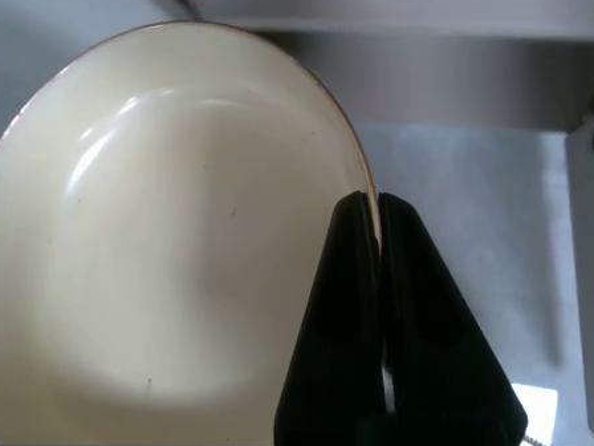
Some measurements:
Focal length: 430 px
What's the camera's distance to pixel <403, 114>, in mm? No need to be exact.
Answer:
617
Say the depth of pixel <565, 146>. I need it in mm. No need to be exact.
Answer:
560
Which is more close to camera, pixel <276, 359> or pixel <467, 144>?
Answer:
pixel <276, 359>
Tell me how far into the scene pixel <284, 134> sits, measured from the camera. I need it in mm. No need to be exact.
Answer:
149
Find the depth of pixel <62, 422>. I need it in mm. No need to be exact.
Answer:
150
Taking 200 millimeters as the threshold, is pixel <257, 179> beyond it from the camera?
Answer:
no
